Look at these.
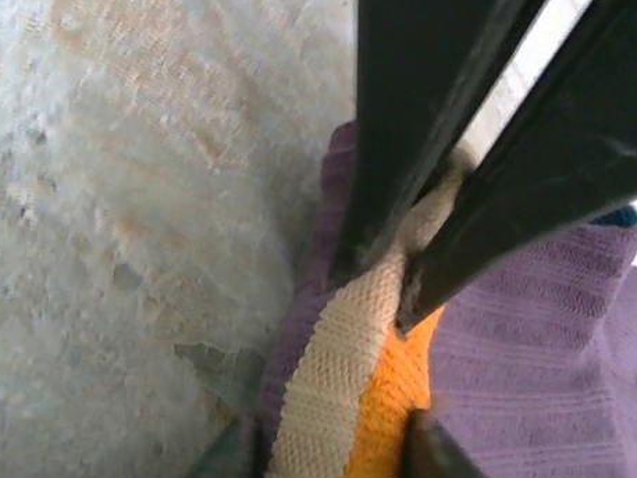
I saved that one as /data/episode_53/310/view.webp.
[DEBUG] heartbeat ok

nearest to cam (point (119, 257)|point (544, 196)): point (544, 196)
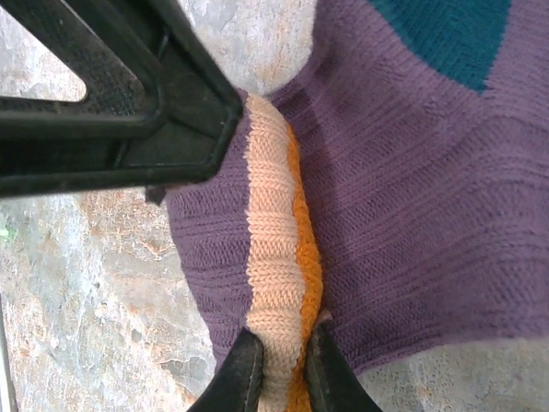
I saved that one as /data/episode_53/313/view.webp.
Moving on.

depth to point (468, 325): 7.8cm
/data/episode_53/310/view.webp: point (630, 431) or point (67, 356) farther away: point (630, 431)
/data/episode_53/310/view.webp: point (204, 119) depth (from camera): 11.5cm
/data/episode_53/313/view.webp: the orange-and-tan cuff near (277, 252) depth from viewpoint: 8.1cm
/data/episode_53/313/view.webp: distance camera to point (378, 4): 8.1cm
